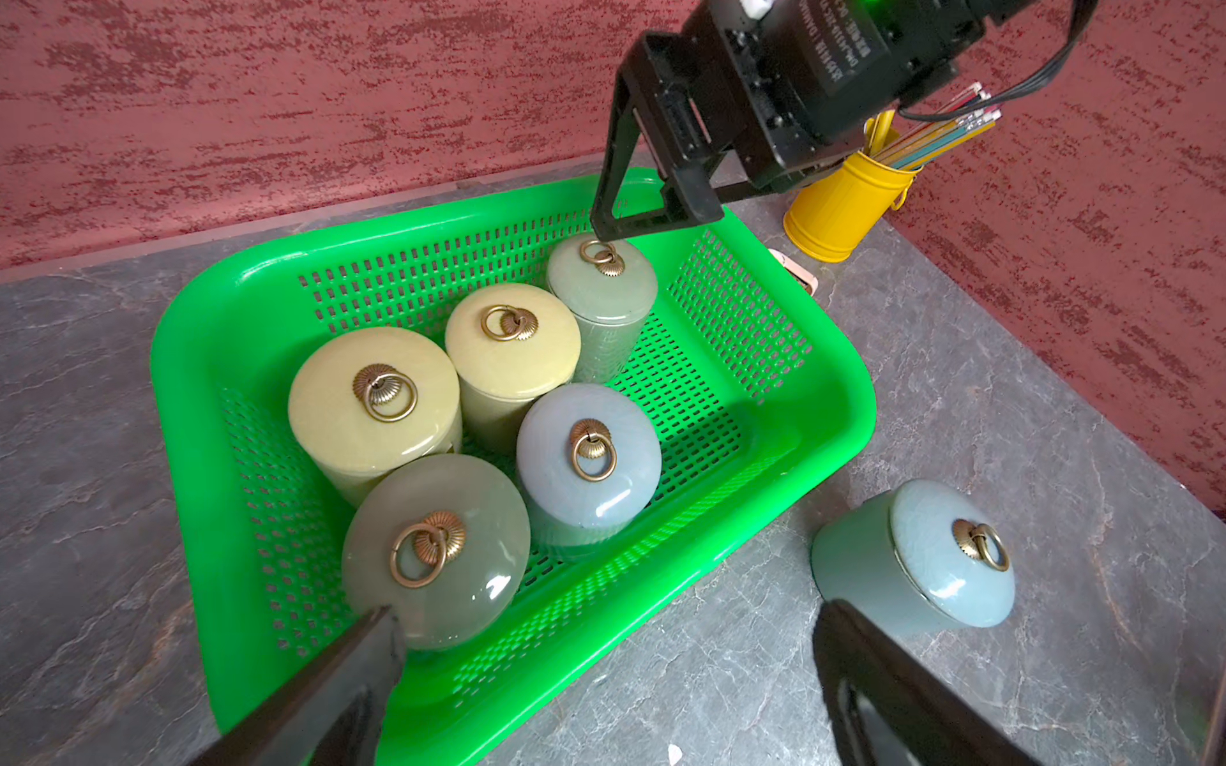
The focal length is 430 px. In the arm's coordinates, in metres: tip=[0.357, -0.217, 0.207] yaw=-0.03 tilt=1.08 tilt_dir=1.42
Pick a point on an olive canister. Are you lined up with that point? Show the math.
Olive canister: pixel (435, 552)
Spot straight below the gripper: (556, 656)
Gap right in the image ≈ -0.055 m
Gap up in the image ≈ 0.035 m
Image right, in the arm's axes = (cos(yaw), sin(yaw)) = (cos(-0.03), sin(-0.03)) = (1.000, -0.030)
Image up, in the arm's axes = (-sin(yaw), cos(yaw)) = (0.030, 1.000)
Move = gap right × image right + gap up × image up = -0.055 × (1.000, -0.030) + 0.035 × (0.030, 1.000) = (-0.054, 0.037) m
Goal = tip + move = (0.357, -0.217) + (-0.054, 0.037) = (0.303, -0.180) m
Distance to move = √((-0.054)² + 0.037²) = 0.065 m
Lined up (within 0.02 m)? 0.065 ≥ 0.02, so no
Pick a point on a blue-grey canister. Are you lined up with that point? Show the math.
Blue-grey canister: pixel (586, 444)
Spot straight below the gripper: (556, 656)
Gap right in the image ≈ 0.009 m
Gap up in the image ≈ 0.090 m
Image right, in the arm's axes = (cos(yaw), sin(yaw)) = (cos(-0.03), sin(-0.03)) = (1.000, -0.030)
Image up, in the arm's axes = (-sin(yaw), cos(yaw)) = (0.030, 1.000)
Move = gap right × image right + gap up × image up = 0.009 × (1.000, -0.030) + 0.090 × (0.030, 1.000) = (0.012, 0.090) m
Goal = tip + move = (0.357, -0.217) + (0.012, 0.090) = (0.369, -0.127) m
Distance to move = √(0.012² + 0.090²) = 0.091 m
Lined up (within 0.02 m)? 0.091 ≥ 0.02, so no
